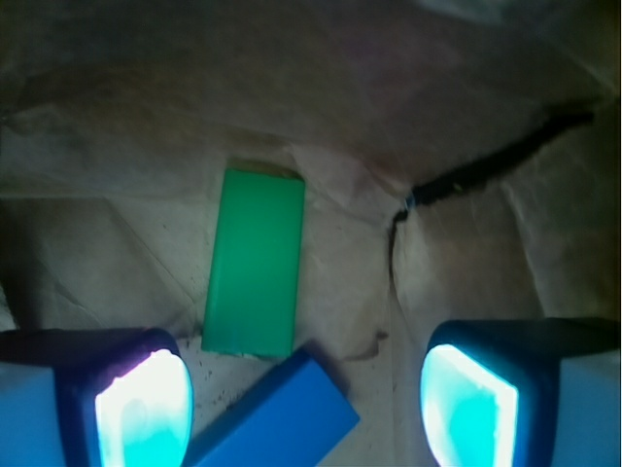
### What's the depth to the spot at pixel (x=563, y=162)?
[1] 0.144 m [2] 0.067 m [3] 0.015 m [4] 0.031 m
2

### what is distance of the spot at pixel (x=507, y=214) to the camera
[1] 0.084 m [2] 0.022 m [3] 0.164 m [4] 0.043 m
1

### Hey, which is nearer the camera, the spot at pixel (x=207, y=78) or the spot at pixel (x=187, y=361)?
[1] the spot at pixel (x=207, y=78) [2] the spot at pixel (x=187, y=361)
1

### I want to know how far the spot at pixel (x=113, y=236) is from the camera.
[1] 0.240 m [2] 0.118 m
2

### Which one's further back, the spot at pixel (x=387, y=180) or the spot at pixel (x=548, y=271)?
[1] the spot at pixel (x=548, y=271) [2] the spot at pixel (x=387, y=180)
2

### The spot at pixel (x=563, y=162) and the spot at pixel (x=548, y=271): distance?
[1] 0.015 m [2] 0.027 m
2

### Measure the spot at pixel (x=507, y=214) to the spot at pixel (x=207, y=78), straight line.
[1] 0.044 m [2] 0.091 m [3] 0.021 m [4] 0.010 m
2

